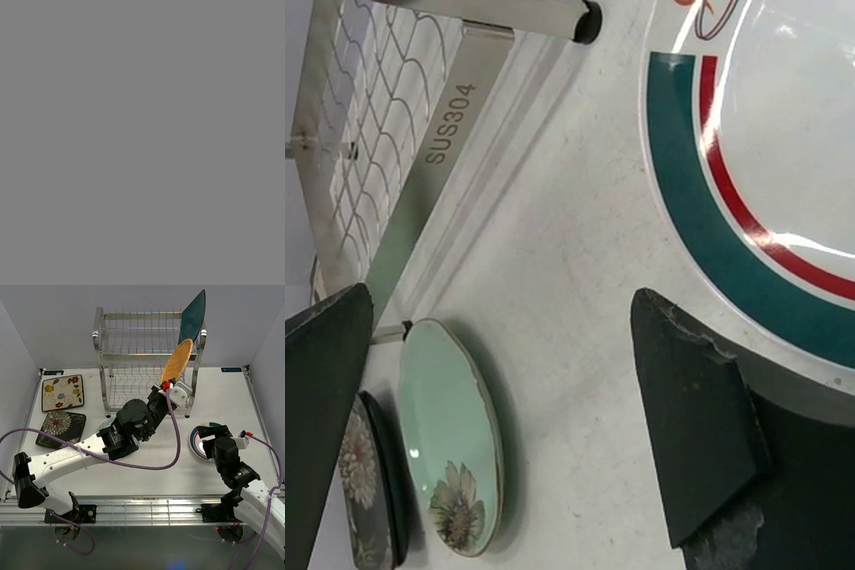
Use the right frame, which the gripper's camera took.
How far are the fingers' ends from the pale green plate at (450, 436), in millimeters? Leave out the unit.
380
